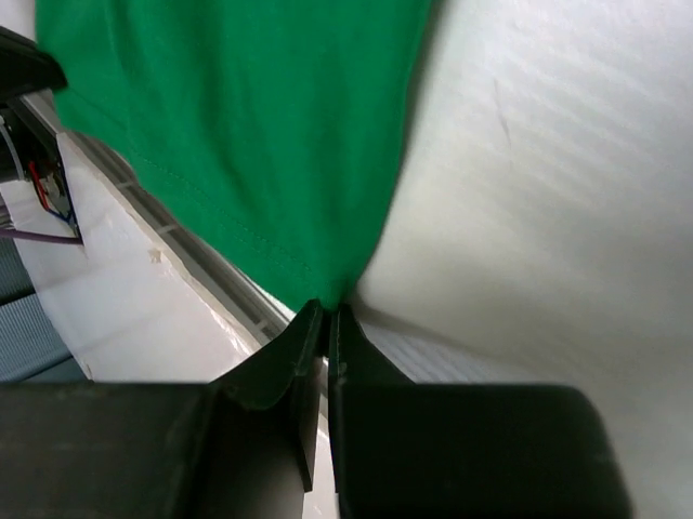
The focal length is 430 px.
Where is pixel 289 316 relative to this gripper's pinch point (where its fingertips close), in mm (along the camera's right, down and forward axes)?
(-19, 5, 35)

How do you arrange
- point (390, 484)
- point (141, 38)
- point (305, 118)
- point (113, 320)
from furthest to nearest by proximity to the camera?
point (113, 320), point (141, 38), point (305, 118), point (390, 484)

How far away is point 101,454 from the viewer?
0.101 feet

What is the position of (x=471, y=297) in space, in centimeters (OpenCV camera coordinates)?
(3.3, 0.8, 11.1)

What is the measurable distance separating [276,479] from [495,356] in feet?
0.230

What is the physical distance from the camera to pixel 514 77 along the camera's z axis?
8.2 cm

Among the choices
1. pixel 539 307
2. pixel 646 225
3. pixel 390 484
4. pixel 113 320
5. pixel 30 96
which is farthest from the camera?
pixel 113 320

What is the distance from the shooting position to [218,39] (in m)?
0.135

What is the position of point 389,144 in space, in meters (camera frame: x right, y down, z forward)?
(0.011, -0.031, 0.108)

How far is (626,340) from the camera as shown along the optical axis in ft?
0.286

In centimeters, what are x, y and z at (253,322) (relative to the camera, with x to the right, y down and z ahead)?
(-4.7, 2.9, 21.5)

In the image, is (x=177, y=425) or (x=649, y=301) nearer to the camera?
(x=177, y=425)

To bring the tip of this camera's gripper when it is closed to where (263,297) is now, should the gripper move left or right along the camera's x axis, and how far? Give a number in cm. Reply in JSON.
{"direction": "left", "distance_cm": 3.3}

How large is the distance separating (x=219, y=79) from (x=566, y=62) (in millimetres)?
110

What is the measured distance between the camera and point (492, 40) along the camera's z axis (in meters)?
0.083

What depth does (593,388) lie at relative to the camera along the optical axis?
0.096m

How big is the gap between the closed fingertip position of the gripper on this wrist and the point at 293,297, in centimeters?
1.7

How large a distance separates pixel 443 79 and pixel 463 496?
87 mm

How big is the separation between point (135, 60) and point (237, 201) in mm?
74

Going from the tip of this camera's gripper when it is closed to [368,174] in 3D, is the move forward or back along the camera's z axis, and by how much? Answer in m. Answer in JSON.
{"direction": "back", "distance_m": 0.034}

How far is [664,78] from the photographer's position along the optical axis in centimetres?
6.7

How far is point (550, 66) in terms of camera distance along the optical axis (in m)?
0.077

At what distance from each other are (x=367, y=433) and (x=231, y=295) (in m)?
0.199

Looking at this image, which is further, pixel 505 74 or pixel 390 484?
pixel 505 74

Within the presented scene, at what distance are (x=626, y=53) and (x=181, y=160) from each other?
15.9 cm

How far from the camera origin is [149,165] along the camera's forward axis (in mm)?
194
